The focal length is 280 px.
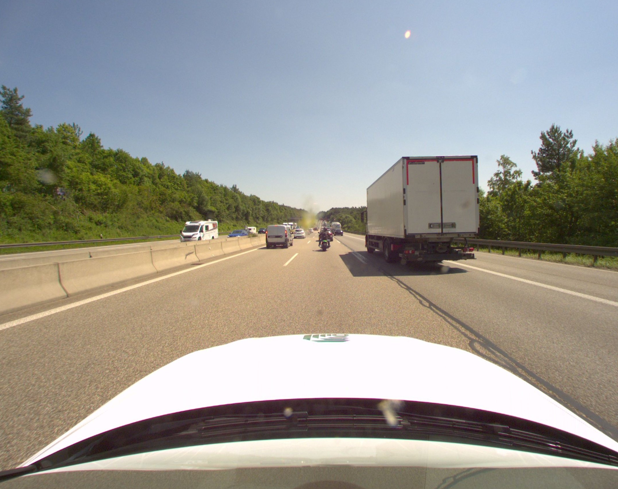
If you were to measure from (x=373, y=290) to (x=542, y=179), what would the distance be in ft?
64.7

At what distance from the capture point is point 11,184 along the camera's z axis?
33357mm

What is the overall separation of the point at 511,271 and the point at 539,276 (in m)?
0.98

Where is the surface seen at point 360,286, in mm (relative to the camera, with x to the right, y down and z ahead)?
(1390, 1084, 7408)

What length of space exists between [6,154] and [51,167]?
14.2ft

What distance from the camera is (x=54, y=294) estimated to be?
6.60 metres

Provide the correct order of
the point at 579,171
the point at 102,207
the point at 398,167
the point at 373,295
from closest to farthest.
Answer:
the point at 373,295
the point at 398,167
the point at 579,171
the point at 102,207

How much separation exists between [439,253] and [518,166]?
32.1 meters

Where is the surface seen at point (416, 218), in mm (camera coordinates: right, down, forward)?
(3524, -846, 8889)

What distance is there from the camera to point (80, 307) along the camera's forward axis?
6114 millimetres

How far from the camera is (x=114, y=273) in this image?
8538 mm

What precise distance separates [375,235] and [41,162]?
45.3 m

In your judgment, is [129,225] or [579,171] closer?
[579,171]

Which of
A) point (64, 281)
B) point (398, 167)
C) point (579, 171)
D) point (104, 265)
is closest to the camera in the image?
point (64, 281)

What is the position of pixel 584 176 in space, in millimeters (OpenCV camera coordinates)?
(15061, -3674, 14344)

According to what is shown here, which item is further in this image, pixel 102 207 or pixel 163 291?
pixel 102 207

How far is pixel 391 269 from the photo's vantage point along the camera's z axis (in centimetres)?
1040

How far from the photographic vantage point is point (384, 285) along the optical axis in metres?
7.49

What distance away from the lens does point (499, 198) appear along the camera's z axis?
29996mm

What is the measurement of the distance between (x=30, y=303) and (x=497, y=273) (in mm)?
12060

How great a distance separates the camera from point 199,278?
927cm

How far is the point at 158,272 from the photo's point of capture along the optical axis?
10.5 meters
